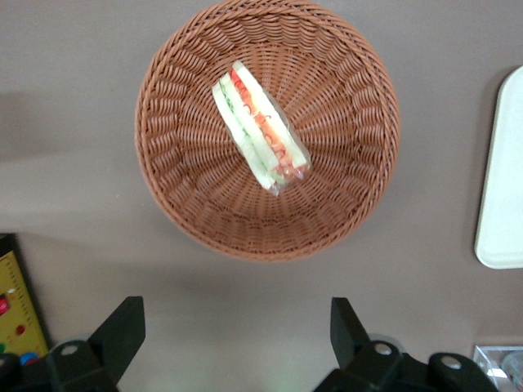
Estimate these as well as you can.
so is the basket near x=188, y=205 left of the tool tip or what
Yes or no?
yes

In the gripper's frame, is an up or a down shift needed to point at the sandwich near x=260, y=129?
up

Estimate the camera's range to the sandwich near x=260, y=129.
roughly 29.9 cm

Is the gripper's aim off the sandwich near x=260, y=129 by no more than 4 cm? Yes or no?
no

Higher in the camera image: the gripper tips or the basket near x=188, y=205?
the basket near x=188, y=205

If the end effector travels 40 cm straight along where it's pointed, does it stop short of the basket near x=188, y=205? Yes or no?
no

